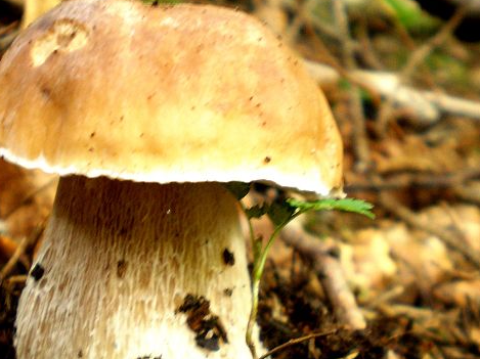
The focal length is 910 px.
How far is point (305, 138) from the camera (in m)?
0.193
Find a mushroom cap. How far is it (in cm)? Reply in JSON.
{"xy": [158, 98], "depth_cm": 18.1}
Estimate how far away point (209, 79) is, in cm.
18.5
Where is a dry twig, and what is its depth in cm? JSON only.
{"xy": [328, 273], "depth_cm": 26.3}
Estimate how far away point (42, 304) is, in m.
0.215
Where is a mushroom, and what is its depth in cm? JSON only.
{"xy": [150, 231], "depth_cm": 21.0}
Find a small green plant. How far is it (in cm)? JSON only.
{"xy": [279, 222], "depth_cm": 21.3}
